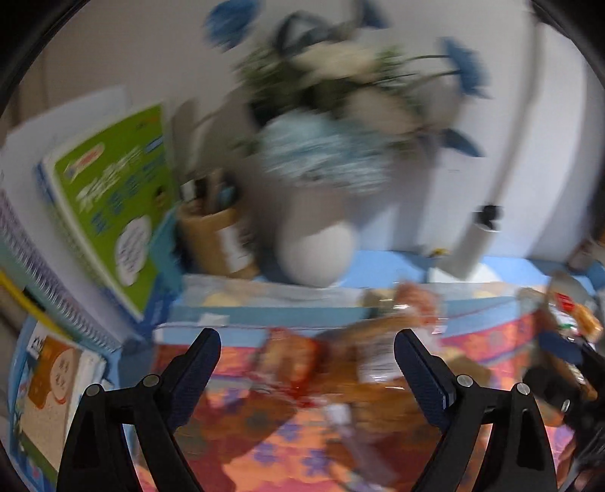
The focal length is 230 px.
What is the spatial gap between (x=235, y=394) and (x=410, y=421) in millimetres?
171

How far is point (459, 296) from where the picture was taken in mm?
267

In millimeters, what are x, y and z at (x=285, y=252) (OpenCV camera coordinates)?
(-20, -15, 264)

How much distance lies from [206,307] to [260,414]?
0.151m

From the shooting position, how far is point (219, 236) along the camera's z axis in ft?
0.782

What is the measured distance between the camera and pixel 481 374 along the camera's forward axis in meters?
0.167

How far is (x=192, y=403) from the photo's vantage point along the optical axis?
0.221 feet

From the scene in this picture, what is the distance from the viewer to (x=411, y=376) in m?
0.080

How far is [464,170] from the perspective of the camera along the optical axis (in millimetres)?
241

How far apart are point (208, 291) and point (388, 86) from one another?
0.978ft

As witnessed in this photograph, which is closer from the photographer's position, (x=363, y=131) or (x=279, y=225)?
(x=363, y=131)

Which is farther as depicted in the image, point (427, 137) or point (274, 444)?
point (427, 137)

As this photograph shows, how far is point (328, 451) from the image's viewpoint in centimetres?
16.5

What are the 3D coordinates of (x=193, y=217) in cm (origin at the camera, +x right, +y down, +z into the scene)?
(-11.8, -5.2, 22.7)

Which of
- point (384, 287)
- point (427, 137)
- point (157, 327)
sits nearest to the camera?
point (427, 137)

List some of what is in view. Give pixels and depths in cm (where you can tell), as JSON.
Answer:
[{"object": "brown cup", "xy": [216, 238], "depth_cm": 23.9}, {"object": "bowl", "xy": [567, 303]}]

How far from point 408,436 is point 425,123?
32.7 cm

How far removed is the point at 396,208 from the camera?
0.986 feet
